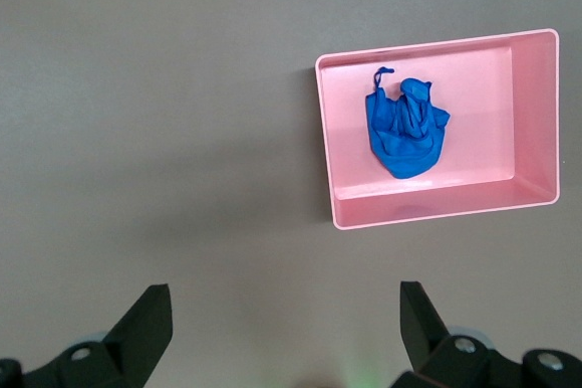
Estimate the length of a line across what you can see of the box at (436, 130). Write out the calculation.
Physical size ≈ 33.0 cm
Edge pixels: (325, 143), (557, 116)
Size in the image = √((557 - 325)² + (143 - 116)²) = 234 px
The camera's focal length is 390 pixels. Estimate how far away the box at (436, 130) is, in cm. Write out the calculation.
Distance = focal length × physical size / size in the image = 390 × 33.0 / 234 = 55.0 cm
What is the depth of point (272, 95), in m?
0.606
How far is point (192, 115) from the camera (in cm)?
61.0
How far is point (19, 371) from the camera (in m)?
0.103
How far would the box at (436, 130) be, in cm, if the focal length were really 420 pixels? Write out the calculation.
Distance = focal length × physical size / size in the image = 420 × 33.0 / 234 = 59.2 cm
